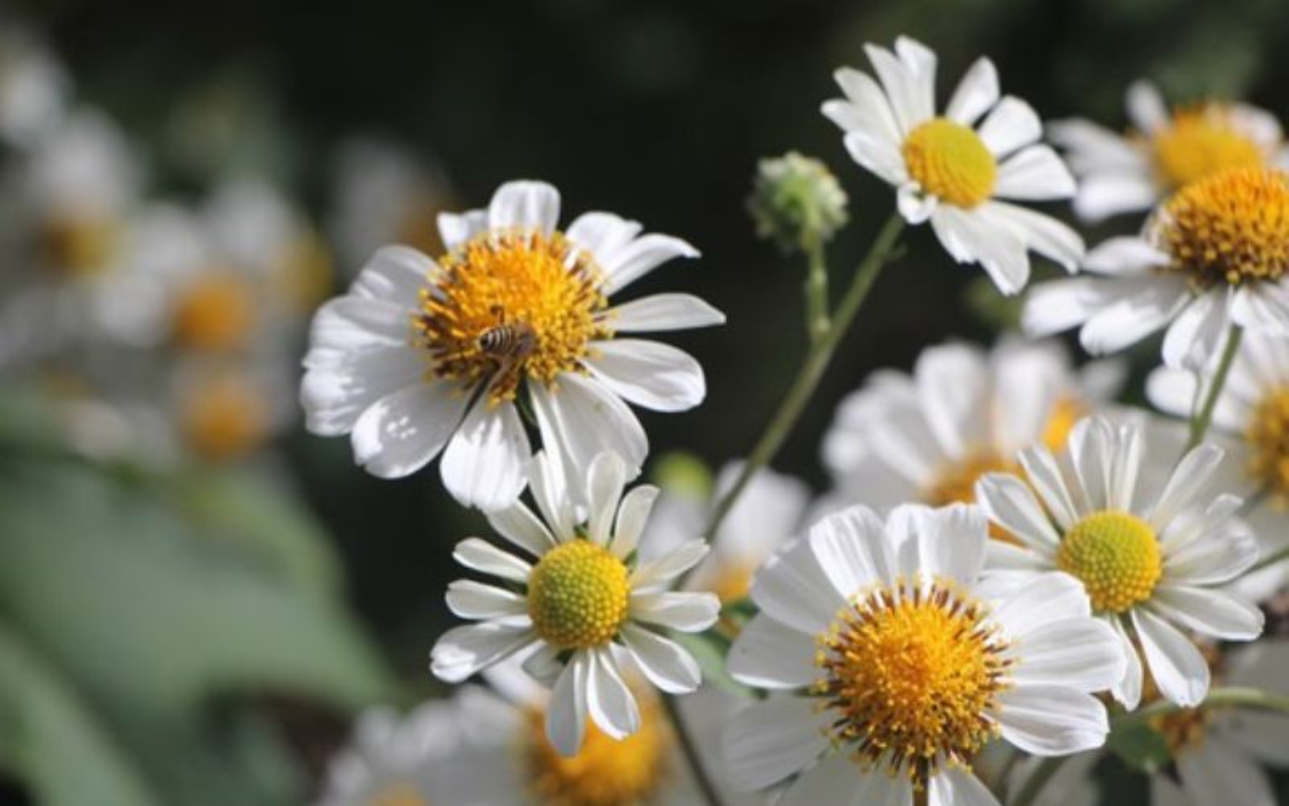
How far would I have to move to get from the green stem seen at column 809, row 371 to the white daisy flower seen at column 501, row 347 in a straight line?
They're about 3.3cm apart.
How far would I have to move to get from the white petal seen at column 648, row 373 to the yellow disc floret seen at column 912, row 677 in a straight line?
They're about 4.2cm apart.
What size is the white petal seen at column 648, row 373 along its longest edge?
I'd guess 1.3cm.
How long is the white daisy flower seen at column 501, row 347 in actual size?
Roughly 4.3cm at its longest.
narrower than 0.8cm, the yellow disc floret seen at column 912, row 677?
No
